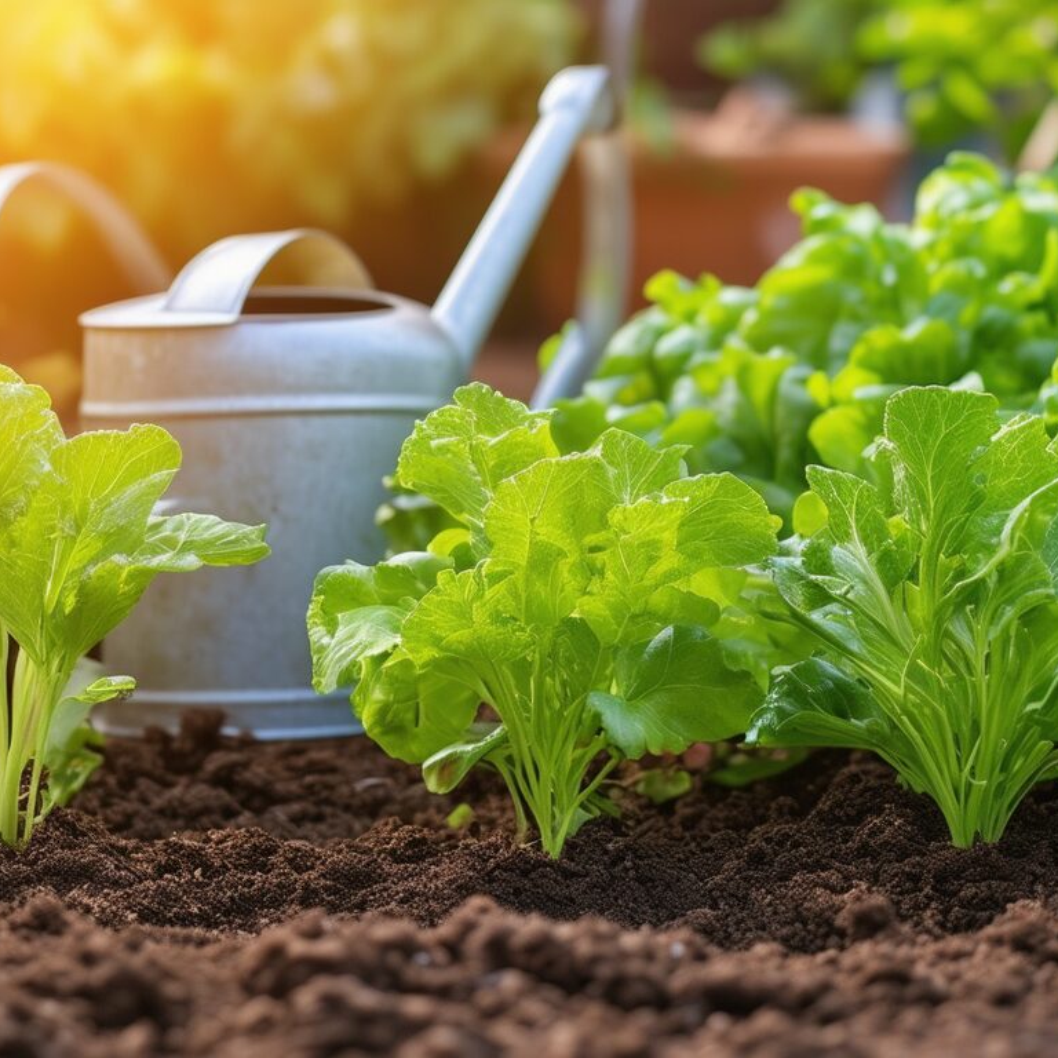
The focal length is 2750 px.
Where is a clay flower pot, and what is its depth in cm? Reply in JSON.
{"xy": [715, 194], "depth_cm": 217.2}
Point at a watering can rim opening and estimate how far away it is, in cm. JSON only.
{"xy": [179, 317], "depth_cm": 134.2}
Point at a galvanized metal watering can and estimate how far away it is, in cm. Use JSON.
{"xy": [283, 407], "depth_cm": 135.3}
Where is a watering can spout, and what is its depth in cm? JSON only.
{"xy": [521, 208], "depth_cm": 141.6}
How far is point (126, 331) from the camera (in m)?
1.36
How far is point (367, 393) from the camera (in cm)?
137.1
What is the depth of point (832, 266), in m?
1.37
